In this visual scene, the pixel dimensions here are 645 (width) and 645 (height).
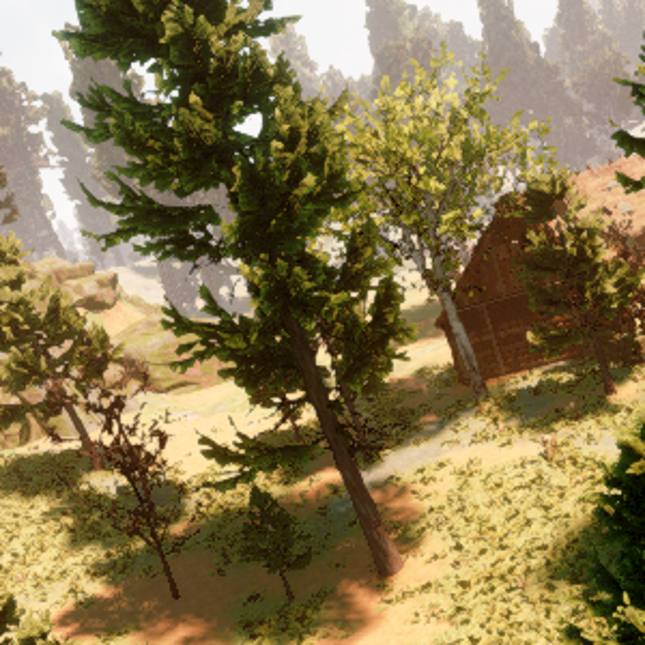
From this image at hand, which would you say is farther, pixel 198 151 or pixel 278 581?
pixel 278 581

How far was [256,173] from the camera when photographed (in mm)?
16295

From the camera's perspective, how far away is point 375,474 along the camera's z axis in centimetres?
2603

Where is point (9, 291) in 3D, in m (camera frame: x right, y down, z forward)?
(-12.81, -1.16, 30.67)

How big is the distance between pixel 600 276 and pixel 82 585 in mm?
21181

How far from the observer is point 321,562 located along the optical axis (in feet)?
73.5

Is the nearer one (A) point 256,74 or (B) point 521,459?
(A) point 256,74

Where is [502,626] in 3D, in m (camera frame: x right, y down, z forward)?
(4.40, 7.41, 15.86)

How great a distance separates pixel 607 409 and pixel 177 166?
54.8 feet

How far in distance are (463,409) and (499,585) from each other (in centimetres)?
1266

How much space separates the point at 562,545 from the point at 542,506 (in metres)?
1.91

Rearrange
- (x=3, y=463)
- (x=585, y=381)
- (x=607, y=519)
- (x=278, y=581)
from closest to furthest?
(x=607, y=519), (x=278, y=581), (x=585, y=381), (x=3, y=463)

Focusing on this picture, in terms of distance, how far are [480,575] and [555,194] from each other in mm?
13796

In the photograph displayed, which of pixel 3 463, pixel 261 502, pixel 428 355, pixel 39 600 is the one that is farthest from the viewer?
pixel 428 355

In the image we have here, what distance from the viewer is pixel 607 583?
6174mm

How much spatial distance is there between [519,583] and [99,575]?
51.9ft

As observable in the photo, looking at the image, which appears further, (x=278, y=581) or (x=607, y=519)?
(x=278, y=581)

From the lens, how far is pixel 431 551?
66.5ft

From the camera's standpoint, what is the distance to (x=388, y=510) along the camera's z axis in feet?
77.0

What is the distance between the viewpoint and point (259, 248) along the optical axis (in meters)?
18.0

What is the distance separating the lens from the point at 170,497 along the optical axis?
30.8 m

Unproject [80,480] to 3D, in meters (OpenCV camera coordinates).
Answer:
(-10.70, 7.29, 32.29)

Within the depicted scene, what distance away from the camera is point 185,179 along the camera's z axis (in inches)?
643
